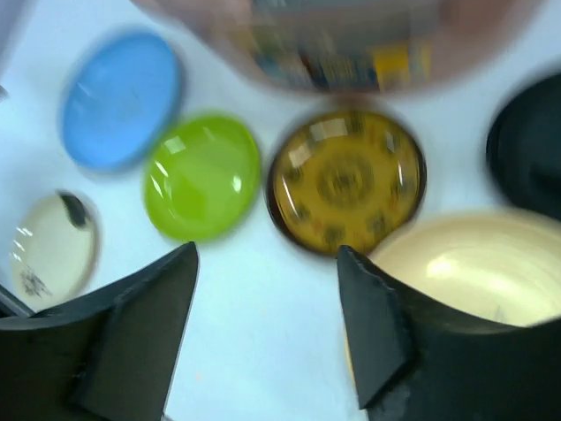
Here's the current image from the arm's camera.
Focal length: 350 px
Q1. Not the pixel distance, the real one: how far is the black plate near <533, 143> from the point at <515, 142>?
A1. ~1.2 centimeters

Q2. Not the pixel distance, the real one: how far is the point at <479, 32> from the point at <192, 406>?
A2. ~41.7 centimeters

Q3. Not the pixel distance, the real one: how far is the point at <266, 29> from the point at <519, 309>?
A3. ~27.4 centimeters

